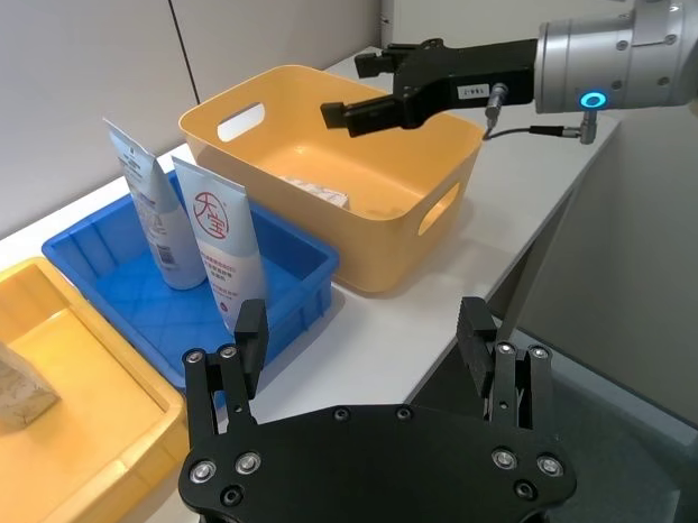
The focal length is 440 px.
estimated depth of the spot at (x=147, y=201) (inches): 15
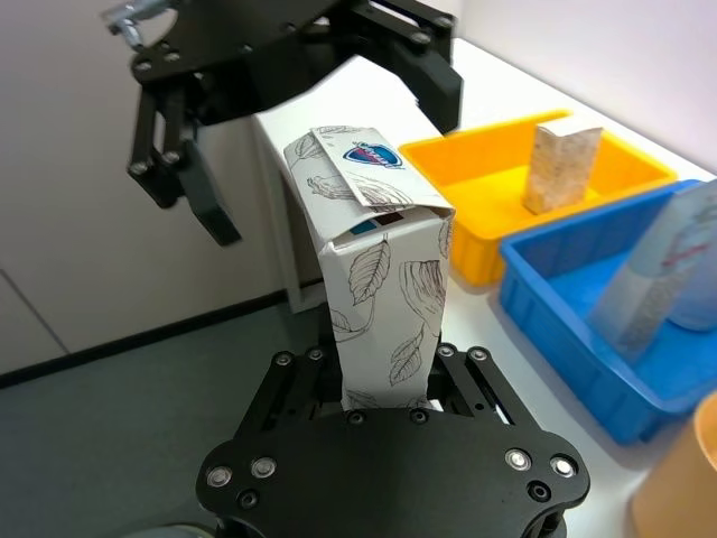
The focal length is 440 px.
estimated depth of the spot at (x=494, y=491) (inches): 4
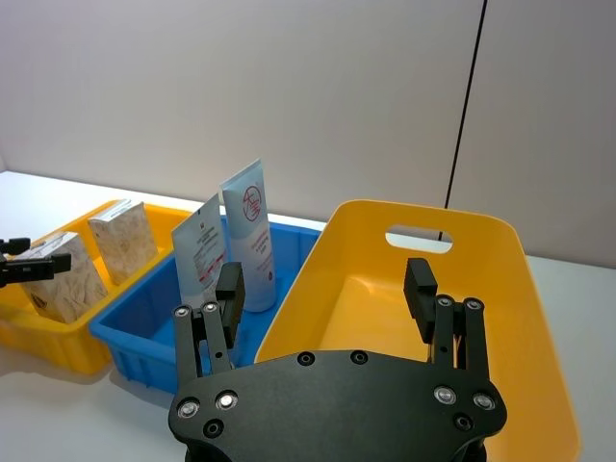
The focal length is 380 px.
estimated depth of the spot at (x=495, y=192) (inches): 21
